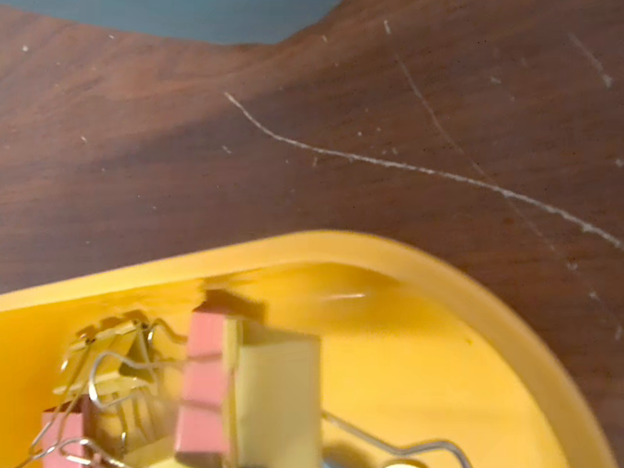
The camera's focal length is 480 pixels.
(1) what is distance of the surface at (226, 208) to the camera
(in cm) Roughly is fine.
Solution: 19 cm
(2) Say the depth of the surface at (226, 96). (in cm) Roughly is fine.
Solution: 19 cm
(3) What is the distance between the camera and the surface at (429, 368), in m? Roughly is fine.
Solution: 0.16 m
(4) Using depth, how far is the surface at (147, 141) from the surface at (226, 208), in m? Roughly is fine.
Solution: 0.05 m
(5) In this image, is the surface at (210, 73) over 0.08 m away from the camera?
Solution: yes
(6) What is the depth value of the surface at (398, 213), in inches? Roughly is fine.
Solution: 6 in
